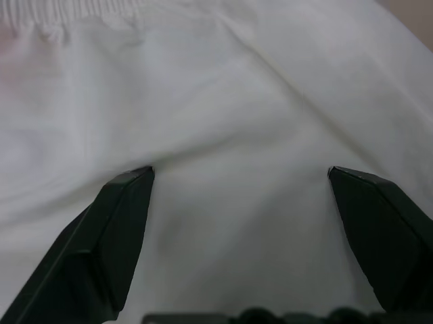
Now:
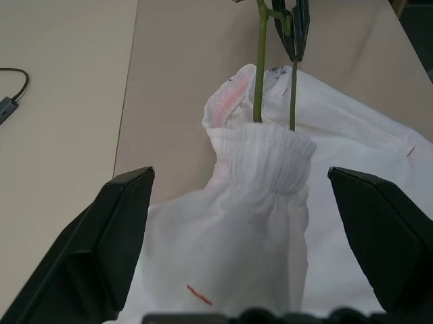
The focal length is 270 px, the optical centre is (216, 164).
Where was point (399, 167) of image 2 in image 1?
hidden
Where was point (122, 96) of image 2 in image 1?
out of view
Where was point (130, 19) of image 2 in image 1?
out of view
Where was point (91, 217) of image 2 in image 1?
on the gripper
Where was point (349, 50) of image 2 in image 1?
out of view
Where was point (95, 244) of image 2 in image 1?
on the gripper
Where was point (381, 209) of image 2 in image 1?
on the gripper
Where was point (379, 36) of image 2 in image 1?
out of view
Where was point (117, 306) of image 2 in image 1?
on the gripper
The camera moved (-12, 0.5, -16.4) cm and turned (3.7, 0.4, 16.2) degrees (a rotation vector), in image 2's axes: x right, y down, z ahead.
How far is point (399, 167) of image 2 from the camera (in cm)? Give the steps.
In image 1: hidden, so can't triangulate
Depth by eye ≈ 25.6 cm
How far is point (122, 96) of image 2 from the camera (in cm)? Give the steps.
In image 1: out of view, so can't triangulate
Depth by eye ≈ 39.1 cm
